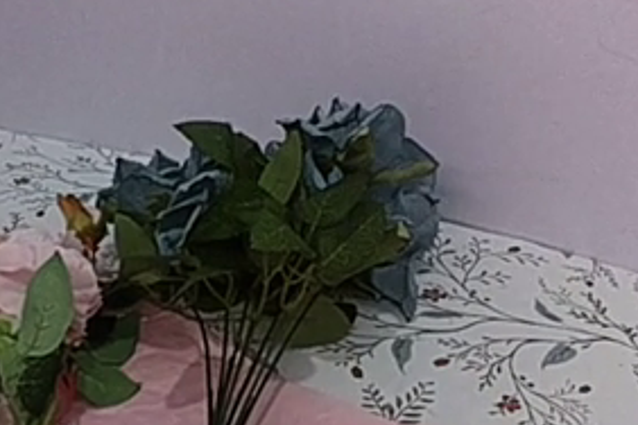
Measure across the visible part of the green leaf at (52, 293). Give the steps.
Physical size ≈ 4.8 cm
Edges: (38, 356), (60, 259)
Apparent size = √((60 − 38)² + (356 − 259)²) = 99 px
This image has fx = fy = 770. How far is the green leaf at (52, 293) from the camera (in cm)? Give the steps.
Distance = focal length × physical size / apparent size = 770 × 4.8 / 99 = 37.3 cm
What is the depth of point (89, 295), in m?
0.393
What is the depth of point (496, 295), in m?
0.481
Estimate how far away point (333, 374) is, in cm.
41.6
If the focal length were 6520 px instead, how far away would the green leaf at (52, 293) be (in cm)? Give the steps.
Distance = focal length × physical size / apparent size = 6520 × 4.8 / 99 = 316.1 cm
